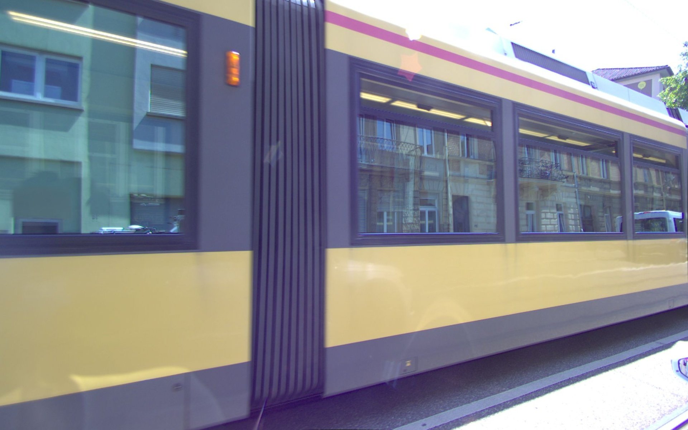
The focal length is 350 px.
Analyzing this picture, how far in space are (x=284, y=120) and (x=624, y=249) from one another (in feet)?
15.0

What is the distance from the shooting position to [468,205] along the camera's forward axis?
660 centimetres

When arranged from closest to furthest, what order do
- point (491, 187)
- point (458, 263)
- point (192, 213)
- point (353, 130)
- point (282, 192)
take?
point (192, 213) < point (282, 192) < point (353, 130) < point (458, 263) < point (491, 187)

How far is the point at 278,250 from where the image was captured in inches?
86.5

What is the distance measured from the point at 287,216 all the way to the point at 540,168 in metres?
2.67

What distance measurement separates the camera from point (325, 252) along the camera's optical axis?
2.38 metres

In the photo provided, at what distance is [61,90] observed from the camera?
343 centimetres

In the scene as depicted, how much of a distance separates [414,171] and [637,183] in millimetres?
3818

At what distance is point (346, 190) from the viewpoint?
2.46m

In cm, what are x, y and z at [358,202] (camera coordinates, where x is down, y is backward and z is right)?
(-11, -254, 8)

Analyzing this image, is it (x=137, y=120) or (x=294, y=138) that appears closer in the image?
(x=137, y=120)

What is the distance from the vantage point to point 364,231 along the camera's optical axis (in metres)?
2.60

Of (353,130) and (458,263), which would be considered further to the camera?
(458,263)

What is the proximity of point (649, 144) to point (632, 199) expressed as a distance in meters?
0.95

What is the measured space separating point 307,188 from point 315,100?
1.89 ft

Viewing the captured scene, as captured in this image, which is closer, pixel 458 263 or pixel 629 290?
pixel 458 263

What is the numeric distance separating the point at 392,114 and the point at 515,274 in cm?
191

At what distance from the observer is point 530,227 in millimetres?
3482

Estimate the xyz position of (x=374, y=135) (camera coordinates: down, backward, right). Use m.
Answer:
(-0.58, -2.63, 0.21)

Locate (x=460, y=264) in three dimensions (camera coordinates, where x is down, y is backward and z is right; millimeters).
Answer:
(375, -2951, 956)

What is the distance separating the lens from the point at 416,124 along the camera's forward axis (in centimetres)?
269

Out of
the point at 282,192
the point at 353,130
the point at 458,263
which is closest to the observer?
the point at 282,192

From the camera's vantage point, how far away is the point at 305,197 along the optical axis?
228cm
